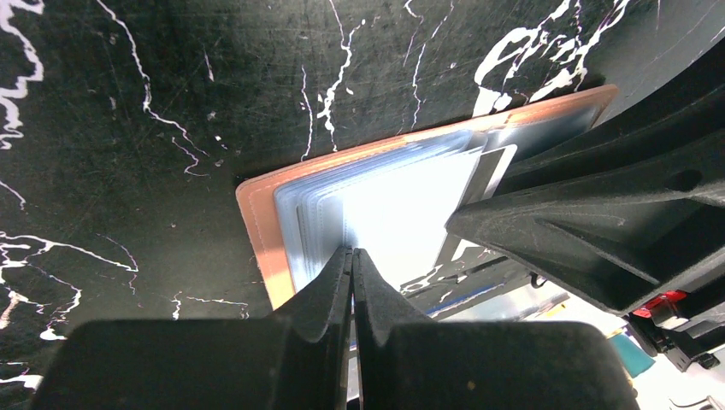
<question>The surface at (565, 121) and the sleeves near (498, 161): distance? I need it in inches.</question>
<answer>1.4</answer>
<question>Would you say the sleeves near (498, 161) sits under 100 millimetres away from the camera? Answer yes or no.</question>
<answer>no</answer>
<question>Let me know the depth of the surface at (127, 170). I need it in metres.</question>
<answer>0.092</answer>
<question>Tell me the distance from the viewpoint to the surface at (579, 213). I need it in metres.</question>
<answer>0.141</answer>
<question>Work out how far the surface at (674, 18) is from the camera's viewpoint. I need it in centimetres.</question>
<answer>13.7</answer>
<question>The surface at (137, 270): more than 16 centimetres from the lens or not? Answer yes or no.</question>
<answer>no</answer>
